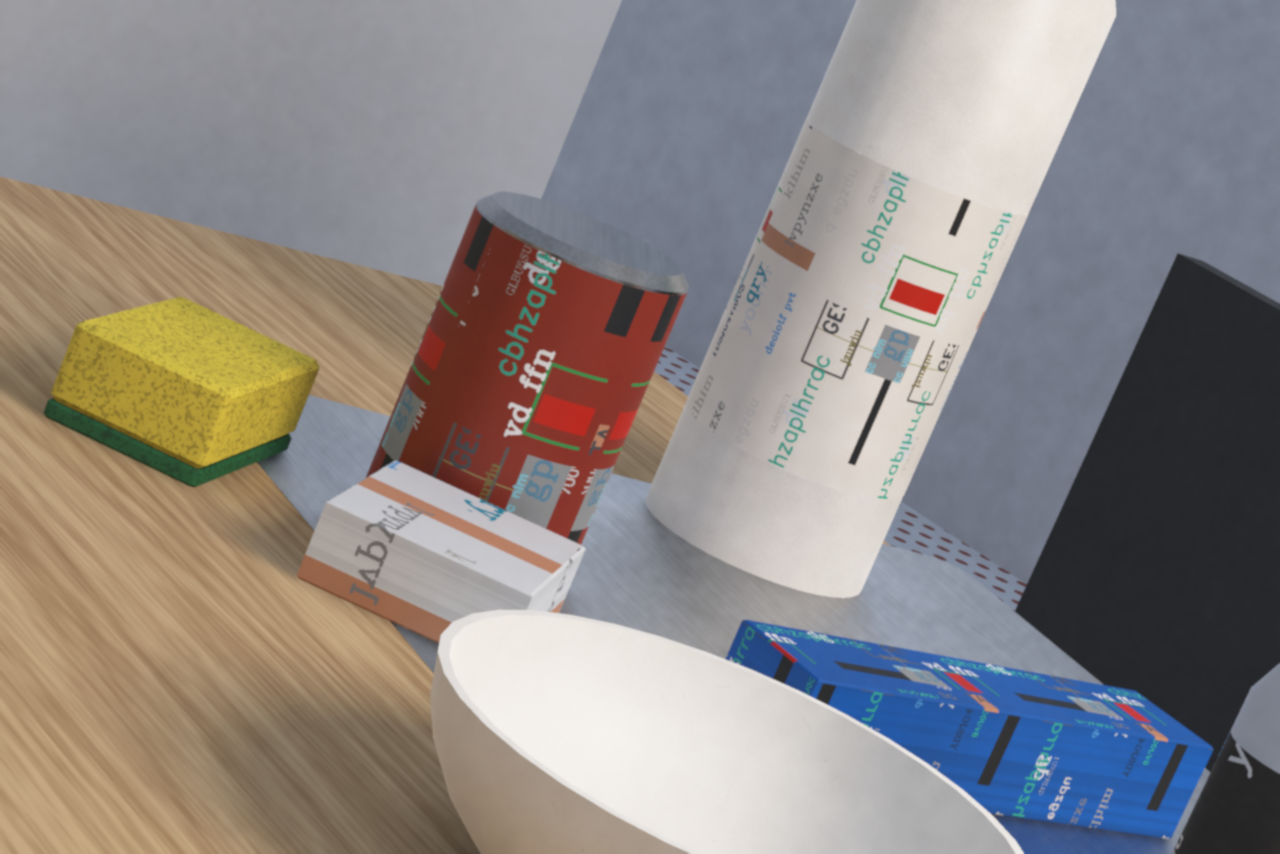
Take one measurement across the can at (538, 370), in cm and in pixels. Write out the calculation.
Actual size ≈ 7.3 cm
Edge pixels: (426, 326), (637, 410)
Size in pixels = √((637 − 426)² + (410 − 326)²) = 227 px
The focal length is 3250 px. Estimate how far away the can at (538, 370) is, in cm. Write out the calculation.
Depth = focal length × actual size ÷ size in pixels = 3250 × 7.3 ÷ 227 = 104.5 cm
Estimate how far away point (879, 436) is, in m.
1.172
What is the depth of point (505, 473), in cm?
103.2
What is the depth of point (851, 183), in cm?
115.2
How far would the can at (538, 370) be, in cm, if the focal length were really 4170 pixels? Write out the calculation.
Depth = focal length × actual size ÷ size in pixels = 4170 × 7.3 ÷ 227 = 134.1 cm
